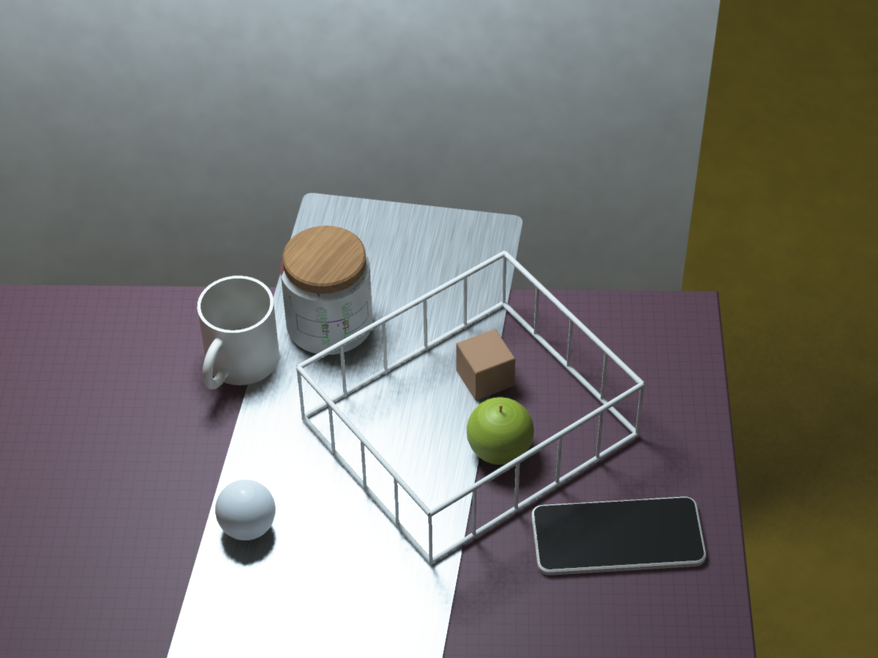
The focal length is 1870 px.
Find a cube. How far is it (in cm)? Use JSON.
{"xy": [485, 364], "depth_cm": 183.4}
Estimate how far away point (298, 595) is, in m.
1.713
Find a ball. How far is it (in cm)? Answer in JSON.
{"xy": [245, 509], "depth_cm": 171.3}
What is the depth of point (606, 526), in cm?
175.3
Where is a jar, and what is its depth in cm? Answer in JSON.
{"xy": [325, 288], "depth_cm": 182.3}
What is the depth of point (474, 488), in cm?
169.0
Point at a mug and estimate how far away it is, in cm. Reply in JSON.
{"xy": [241, 346], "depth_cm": 183.1}
